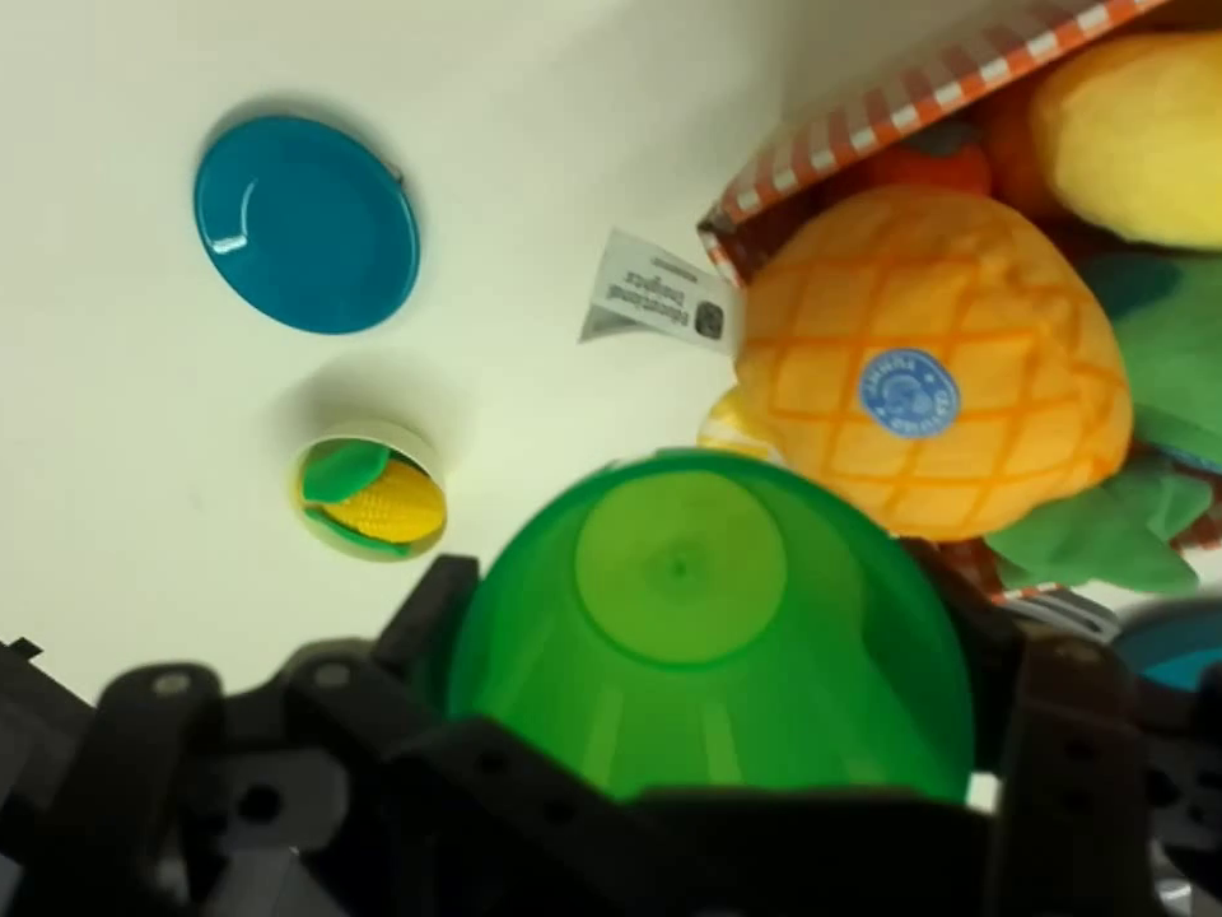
Q1. From the camera, which is not to the left of the other, the blue disc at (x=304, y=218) or the green cup?
A1. the green cup

Q2. Which side should I shove the blue disc from, right or left, so it slides out of the frame across the closer side edge?
A2. right

Q3. Suppose you list the objects from nearest to farthest relative to the camera. Is the blue disc listed later than the green cup?
A3. yes

